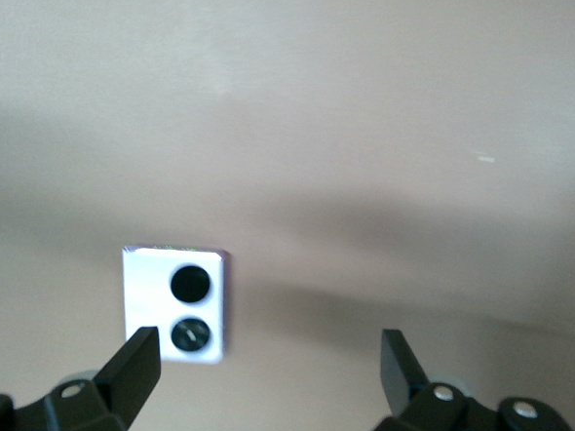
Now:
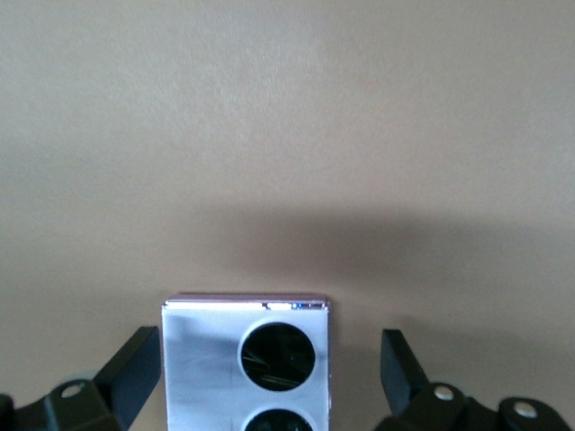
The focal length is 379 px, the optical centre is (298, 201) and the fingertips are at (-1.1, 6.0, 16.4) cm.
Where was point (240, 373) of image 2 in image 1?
[169, 292]
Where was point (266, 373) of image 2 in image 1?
[183, 293]
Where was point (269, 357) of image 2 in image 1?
[185, 284]
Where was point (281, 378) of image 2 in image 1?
[191, 296]
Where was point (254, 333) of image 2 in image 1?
[180, 272]
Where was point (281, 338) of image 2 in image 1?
[192, 273]
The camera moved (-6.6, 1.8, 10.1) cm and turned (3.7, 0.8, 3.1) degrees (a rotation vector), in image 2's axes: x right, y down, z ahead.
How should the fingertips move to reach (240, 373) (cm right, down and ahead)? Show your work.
Same point in image 1: (169, 292)
Lens distortion: small
Without the rotation = (169, 292) rotated by (-3.7, -0.8, -3.1) degrees = (167, 326)
Disparity in x = 167 − 240 = -73 px
Pixels from centre = 167 − 298 = -131 px
Depth = (focal length × move right − pixels from centre × move ahead) / disparity = (379 × (-6.6) − (-131) × 10.1) / (-73) = (-2501.4 − (-1323.1)) / (-73) = -1178.3 / (-73) = 16.1 cm
Right of the camera = (x − centre x) × depth / focal length = (240 − 298) × 16.1 / 379 = -2.5 cm
Down from the camera = (y − centre y) × depth / focal length = (373 − 201) × 16.1 / 379 = 7.3 cm
Offset = (right, down, depth) − fingertips = (-2.5, 7.3, 16.1) − (-1.1, 6.0, 16.4) = (-1.4, 1.3, -0.3) cm
Between the fingers? maybe
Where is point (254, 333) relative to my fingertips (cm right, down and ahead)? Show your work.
Same point in image 1: (180, 272)
Lens distortion: small
Without the rotation = (180, 272) rotated by (-3.7, -0.8, -3.1) degrees = (177, 305)
Disparity in x = 177 − 254 = -77 px
Pixels from centre = 177 − 298 = -121 px
Depth = (focal length × move right − pixels from centre × move ahead) / disparity = (379 × (-6.6) − (-121) × 10.1) / (-77) = (-2501.4 − (-1222.1)) / (-77) = -1279.3 / (-77) = 16.6 cm
Right of the camera = (x − centre x) × depth / focal length = (254 − 298) × 16.6 / 379 = -1.9 cm
Down from the camera = (y − centre y) × depth / focal length = (333 − 201) × 16.6 / 379 = 5.8 cm
Offset = (right, down, depth) − fingertips = (-1.9, 5.8, 16.6) − (-1.1, 6.0, 16.4) = (-0.8, -0.2, 0.2) cm
Between the fingers? yes
